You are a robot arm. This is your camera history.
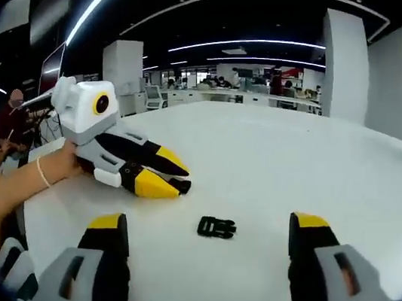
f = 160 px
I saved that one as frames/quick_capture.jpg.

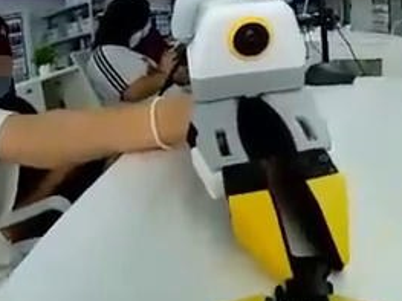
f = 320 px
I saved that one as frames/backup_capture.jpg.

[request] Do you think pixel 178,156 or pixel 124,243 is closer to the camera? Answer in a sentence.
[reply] It's pixel 124,243.
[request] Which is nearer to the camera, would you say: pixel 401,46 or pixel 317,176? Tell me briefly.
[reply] Pixel 317,176, it seems.
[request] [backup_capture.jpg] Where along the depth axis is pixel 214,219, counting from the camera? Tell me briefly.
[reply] Around 0.7 ft.
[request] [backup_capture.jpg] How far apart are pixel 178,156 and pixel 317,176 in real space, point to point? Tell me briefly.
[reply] About 0.6 ft.
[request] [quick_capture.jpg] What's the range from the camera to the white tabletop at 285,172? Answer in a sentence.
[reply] It's 0.8 ft away.
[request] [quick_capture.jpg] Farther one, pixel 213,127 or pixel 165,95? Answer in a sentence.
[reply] It's pixel 165,95.
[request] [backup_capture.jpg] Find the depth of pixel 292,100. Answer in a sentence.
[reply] That's 0.7 ft.
